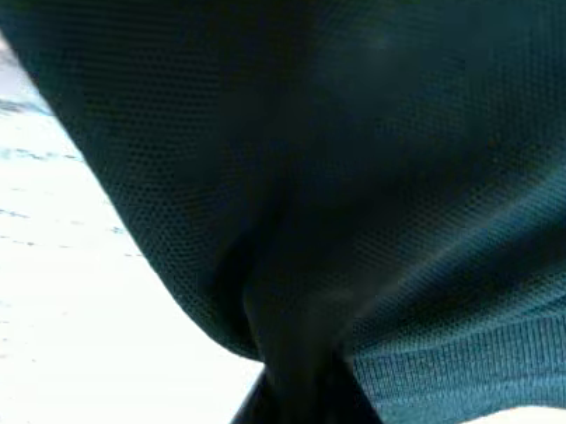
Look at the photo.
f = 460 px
Q: What distance is there between point (383, 328) and point (561, 329)? Answer in mm.
A: 42 mm.
Q: I'd like the distance from the camera to point (526, 179). Answer in mm.
A: 74 mm.
Q: For point (450, 81) and point (451, 378), whose distance to the camera is larger?
A: Point (451, 378).
Q: At what distance from the camera does point (477, 246) appear? Answer in mm.
A: 85 mm.
Q: the depth at point (383, 328)? Answer in mm.
A: 94 mm.
Q: Report the depth value at point (357, 304). Answer in mm.
A: 86 mm.
Q: depth from camera for point (561, 329)
Answer in mm.
A: 98 mm.
